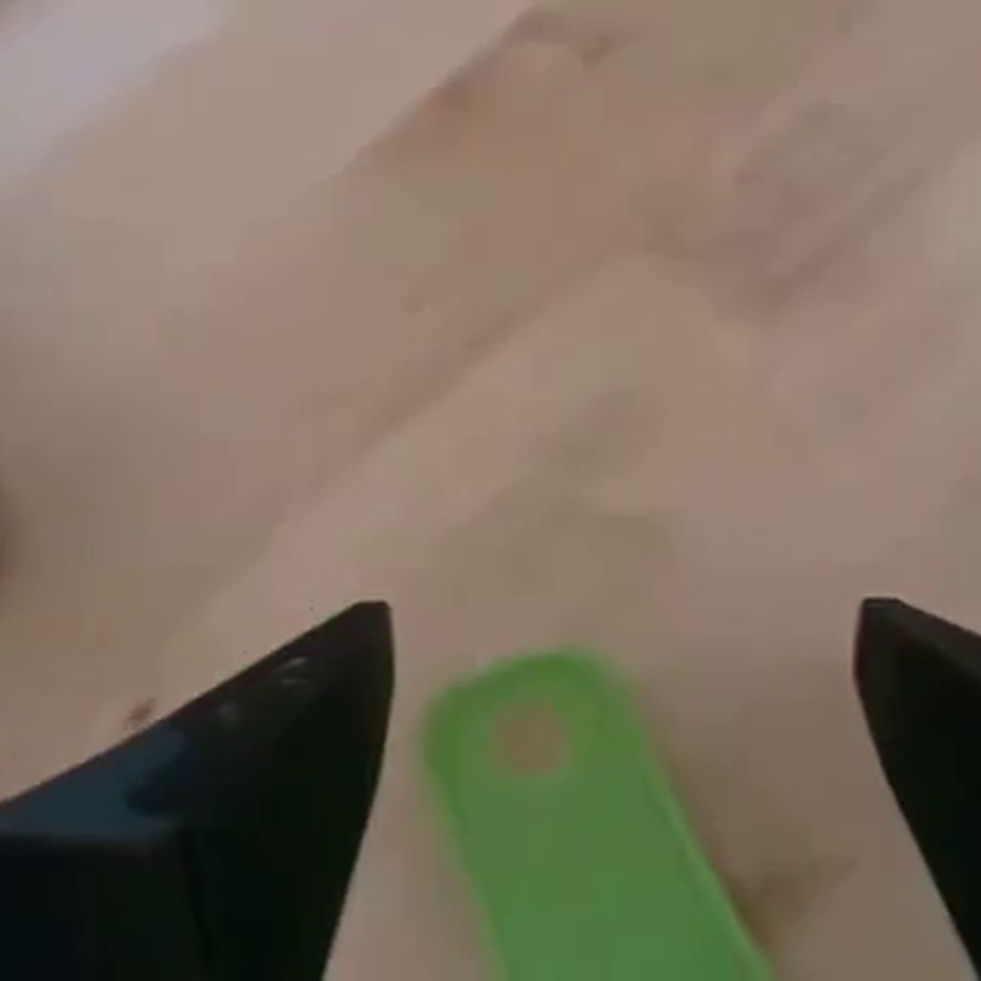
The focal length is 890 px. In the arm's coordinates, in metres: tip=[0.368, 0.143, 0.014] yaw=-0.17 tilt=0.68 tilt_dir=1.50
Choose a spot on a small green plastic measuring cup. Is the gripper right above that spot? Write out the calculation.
Small green plastic measuring cup: at (559, 816)
Going straight down, the gripper lands at: (621, 672)
Gap right in the image: about -0.009 m
Gap up in the image: about -0.019 m
Image right, in the arm's axes = (cos(yaw), sin(yaw)) = (cos(-0.17), sin(-0.17)) = (0.986, -0.169)
Image up, in the arm's axes = (-sin(yaw), cos(yaw)) = (0.169, 0.986)
Move = gap right * image right + gap up * image up = -0.009 * (0.986, -0.169) + (-0.019) * (0.169, 0.986) = (-0.012, -0.017) m
Goal = tip + move = (0.368, 0.143) + (-0.012, -0.017) = (0.356, 0.126) m
Length of the move = sqrt((-0.012)^2 + (-0.017)^2) = 0.021 m
Lined up (within 0.02 m)? 0.021 >= 0.02, so no
